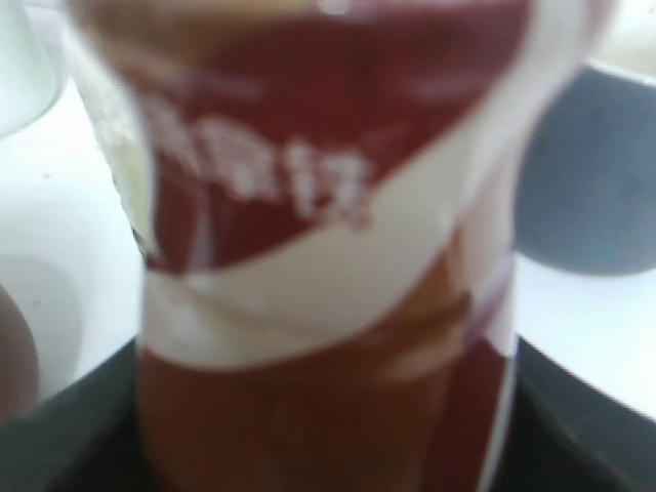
depth check: the surface at (25, 364) vs the surface at (58, 128), which is farther

The surface at (58, 128).

Of the two, the surface at (552, 185) and the surface at (129, 395), which one is farther back?

The surface at (552, 185).

Guess how far the surface at (4, 306) is from the lens.

13.9 cm.

So how far away from us is the surface at (41, 73) in this picture?

27.2 cm.

What's the distance to the surface at (33, 152) from the camera position?

25.2 cm.

I'd like to know the distance between the surface at (552, 185) and the surface at (129, 395).

14.9 cm.

